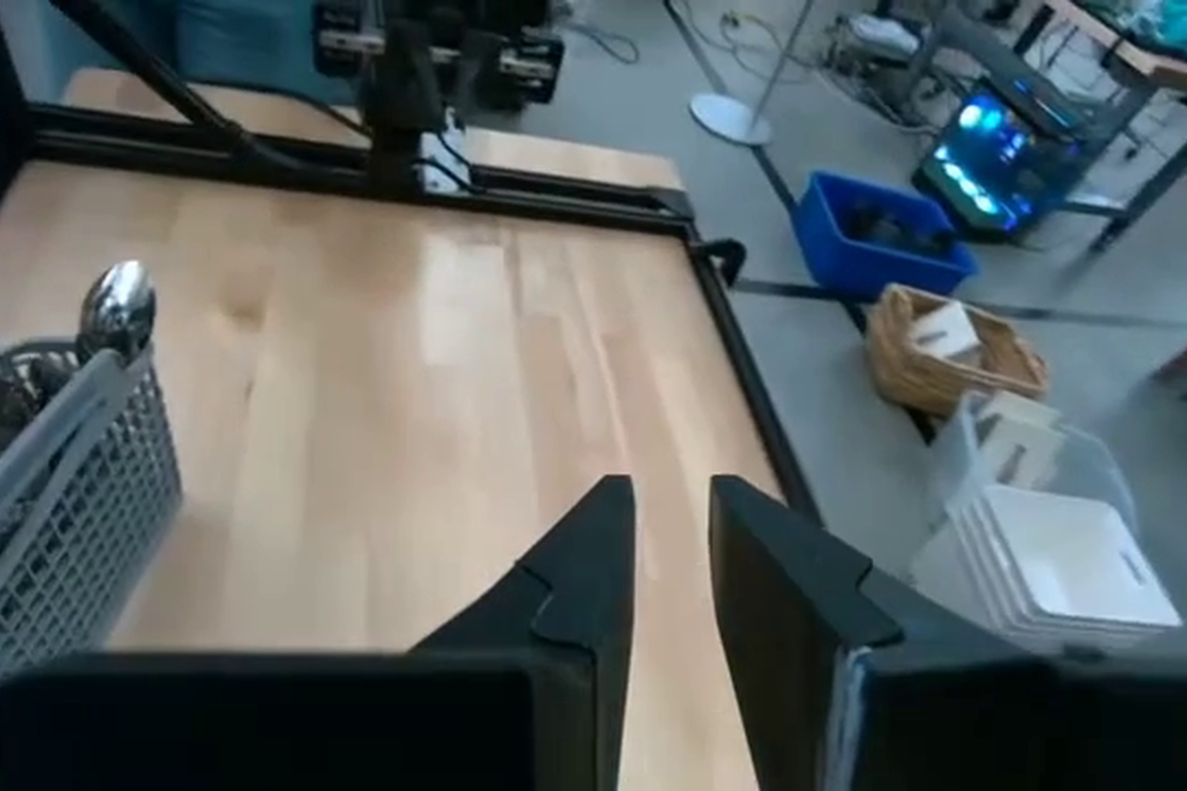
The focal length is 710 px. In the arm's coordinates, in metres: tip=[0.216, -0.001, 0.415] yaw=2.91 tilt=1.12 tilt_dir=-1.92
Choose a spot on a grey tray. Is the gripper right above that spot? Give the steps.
Grey tray: at (29, 563)
Where the gripper would land: below the picture
Gap right in the picture: about -0.230 m
Gap up in the picture: about 0.110 m
Picture right, in the arm's axes = (cos(yaw), sin(yaw)) = (cos(2.91), sin(2.91)) = (-0.973, 0.230)
Picture up, in the arm's axes = (-sin(yaw), cos(yaw)) = (-0.230, -0.973)
Move = gap right * picture right + gap up * picture up = -0.230 * (-0.973, 0.230) + 0.110 * (-0.230, -0.973) = (0.198, -0.160) m
Goal = tip + move = (0.216, -0.001) + (0.198, -0.160) = (0.414, -0.161) m
Length of the move = sqrt(0.198^2 + (-0.160)^2) = 0.255 m
Lined up (within 0.02 m)? 0.255 >= 0.02, so no
